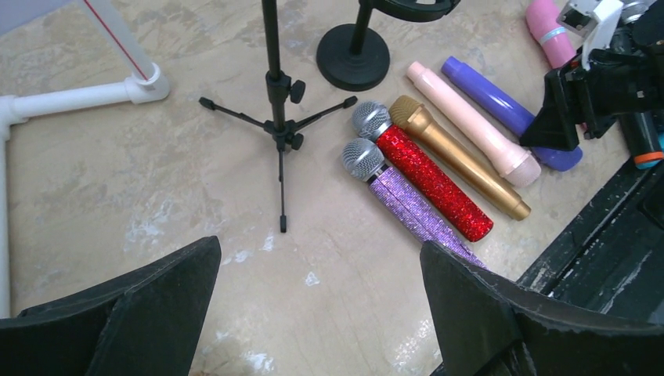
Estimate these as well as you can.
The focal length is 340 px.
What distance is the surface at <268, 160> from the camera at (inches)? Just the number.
17.8
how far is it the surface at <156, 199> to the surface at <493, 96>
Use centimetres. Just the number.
48.0
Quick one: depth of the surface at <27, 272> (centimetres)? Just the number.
38.4
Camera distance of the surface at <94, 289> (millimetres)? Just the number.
88
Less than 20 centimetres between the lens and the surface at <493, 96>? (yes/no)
No.
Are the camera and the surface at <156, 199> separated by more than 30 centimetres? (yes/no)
Yes.
